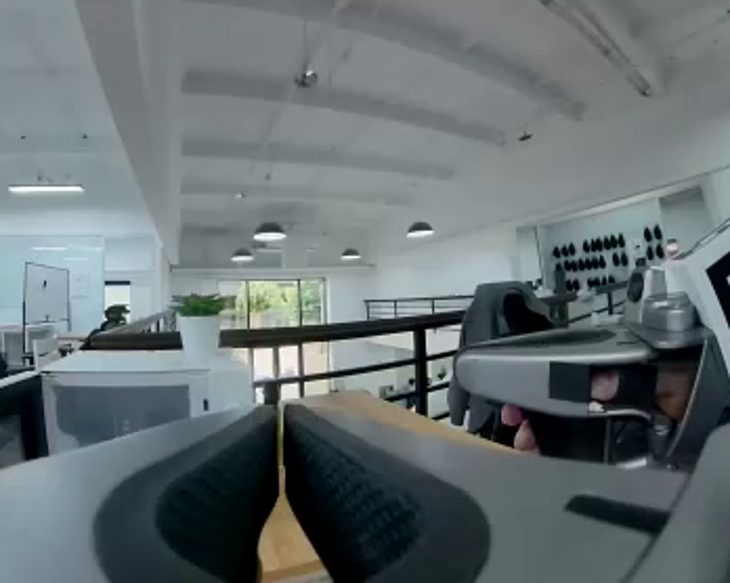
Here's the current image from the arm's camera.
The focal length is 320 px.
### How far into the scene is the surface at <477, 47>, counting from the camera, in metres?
I'd estimate 3.152 m.

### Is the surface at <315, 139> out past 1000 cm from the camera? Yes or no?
no

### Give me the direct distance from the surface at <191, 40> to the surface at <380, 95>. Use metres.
Looks like 2.579 m.

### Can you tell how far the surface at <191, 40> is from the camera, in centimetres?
Its depth is about 232.7 cm.

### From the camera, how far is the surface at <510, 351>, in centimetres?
I'd estimate 18.1 cm.

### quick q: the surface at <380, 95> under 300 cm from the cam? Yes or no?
no

